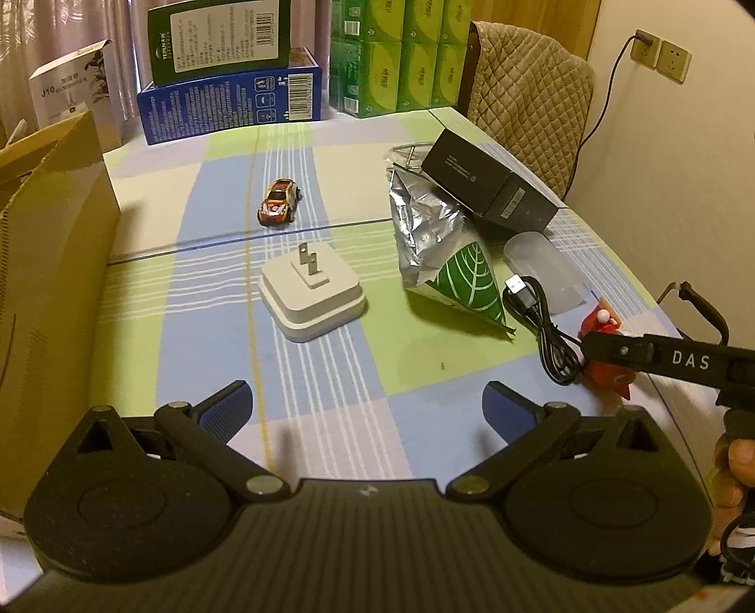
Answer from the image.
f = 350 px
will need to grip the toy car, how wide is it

Roughly 31 mm.

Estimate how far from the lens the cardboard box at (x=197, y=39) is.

Its depth is about 340 mm.

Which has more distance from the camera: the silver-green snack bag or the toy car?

Probably the toy car.

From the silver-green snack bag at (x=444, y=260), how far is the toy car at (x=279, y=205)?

Roughly 162 mm.

